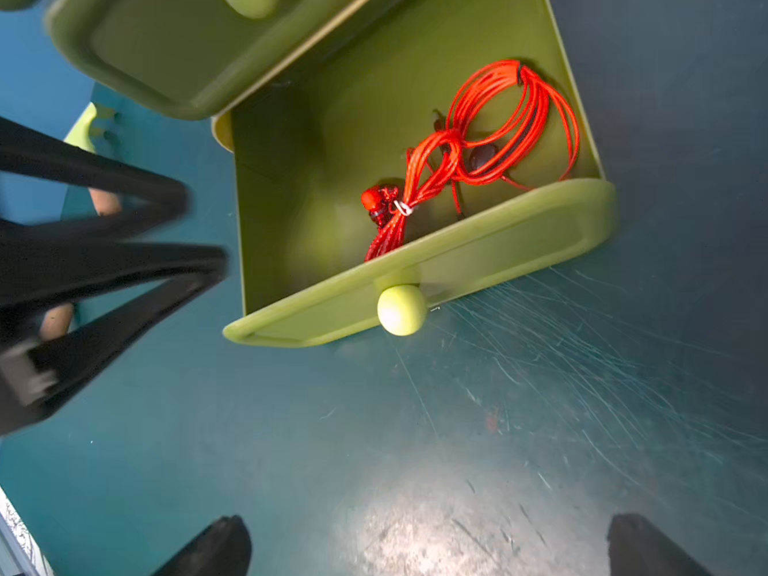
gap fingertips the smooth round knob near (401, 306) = 4 inches
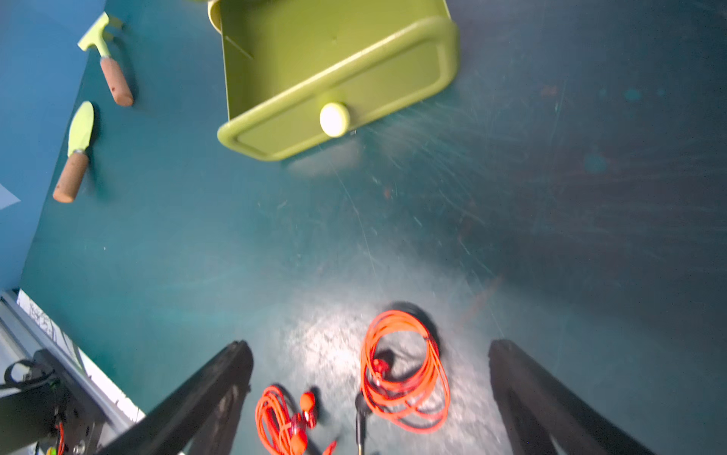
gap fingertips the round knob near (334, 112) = 6 inches
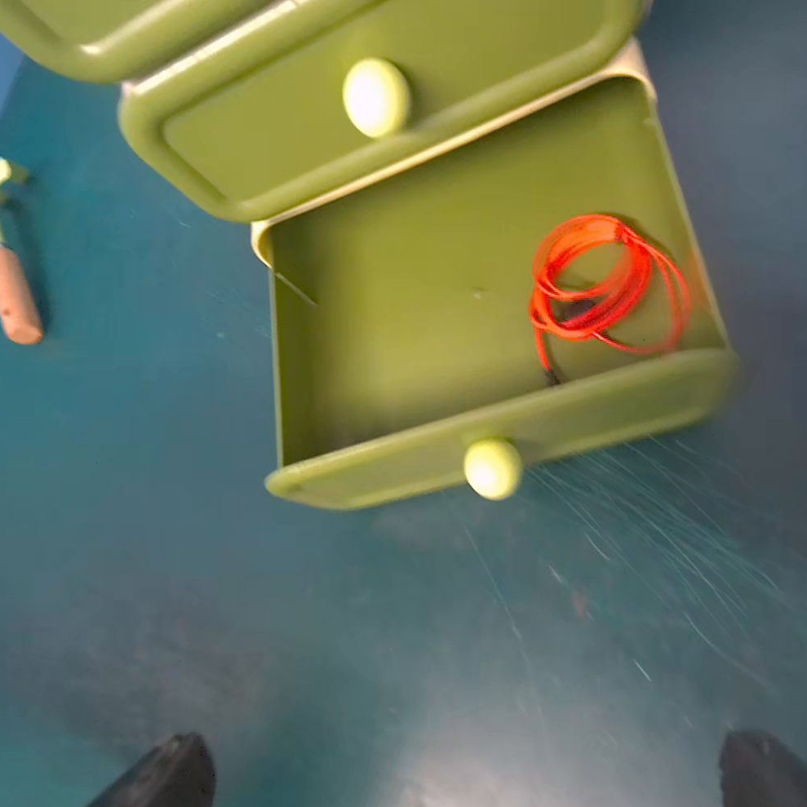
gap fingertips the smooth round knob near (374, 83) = 8 inches
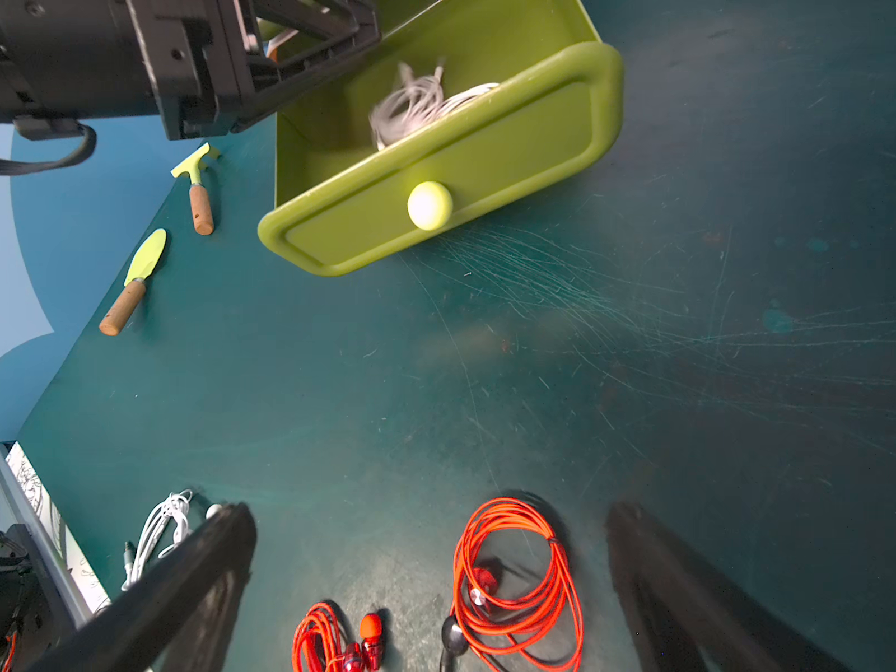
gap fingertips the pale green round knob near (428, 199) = 6 inches
